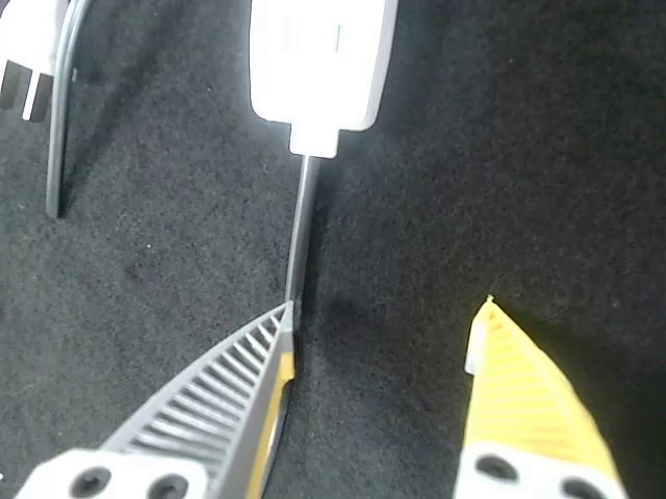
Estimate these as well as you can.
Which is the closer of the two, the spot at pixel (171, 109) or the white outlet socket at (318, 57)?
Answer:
The white outlet socket at (318, 57) is closer.
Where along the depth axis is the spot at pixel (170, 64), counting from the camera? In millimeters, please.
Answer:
Roughly 134 millimeters.
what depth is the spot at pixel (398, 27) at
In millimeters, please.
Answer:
116 millimeters or so.
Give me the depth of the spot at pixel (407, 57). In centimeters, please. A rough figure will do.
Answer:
The spot at pixel (407, 57) sits about 12 centimeters away.
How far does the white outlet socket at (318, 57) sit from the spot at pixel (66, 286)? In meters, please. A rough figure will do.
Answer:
Best guess: 0.11 meters.
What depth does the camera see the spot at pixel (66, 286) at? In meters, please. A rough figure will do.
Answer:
Somewhere near 0.15 meters.
